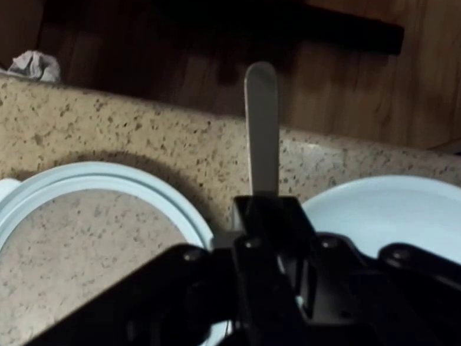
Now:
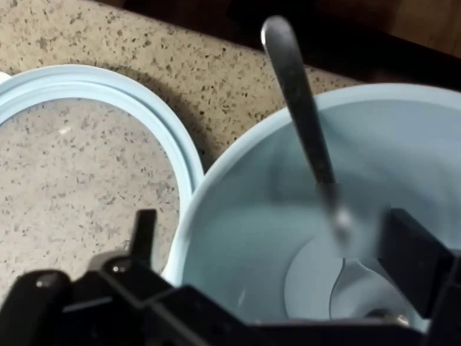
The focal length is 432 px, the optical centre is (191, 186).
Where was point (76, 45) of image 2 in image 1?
[71, 136]
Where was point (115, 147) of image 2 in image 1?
[130, 228]
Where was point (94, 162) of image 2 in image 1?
[114, 246]
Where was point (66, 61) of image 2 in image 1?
[65, 154]
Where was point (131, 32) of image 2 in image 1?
[121, 117]
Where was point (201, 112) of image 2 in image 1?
[201, 184]
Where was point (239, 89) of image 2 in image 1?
[229, 158]
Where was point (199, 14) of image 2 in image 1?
[123, 7]
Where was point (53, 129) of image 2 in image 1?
[68, 222]
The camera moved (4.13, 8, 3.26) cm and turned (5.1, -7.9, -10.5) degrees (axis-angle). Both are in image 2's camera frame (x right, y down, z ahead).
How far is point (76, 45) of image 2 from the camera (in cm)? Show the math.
Match in image 1: (71, 136)
Lens distortion: small
Without the rotation = (71, 136) rotated by (-5.1, 7.9, 10.5) degrees = (141, 160)
Disparity in y = 160 - 45 = 115 px
Pixels from centre = 160 - 186 = -26 px
Depth = (focal length * move down - pixels from centre * move ahead) / disparity = (432 * 8 - (-26) * 3.26) / 115 = (3456 - (-84.76)) / 115 = 3540.76 / 115 = 30.8 cm
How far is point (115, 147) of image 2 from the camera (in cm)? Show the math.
Match in image 1: (130, 228)
Lens distortion: small
Without the rotation = (130, 228) rotated by (-5.1, 7.9, 10.5) degrees = (179, 260)
Disparity in y = 260 - 147 = 113 px
Pixels from centre = 260 - 186 = 74 px
Depth = (focal length * move down - pixels from centre * move ahead) / disparity = (432 * 8 - 74 * 3.26) / 113 = (3456 - 241.24) / 113 = 3214.76 / 113 = 28.4 cm
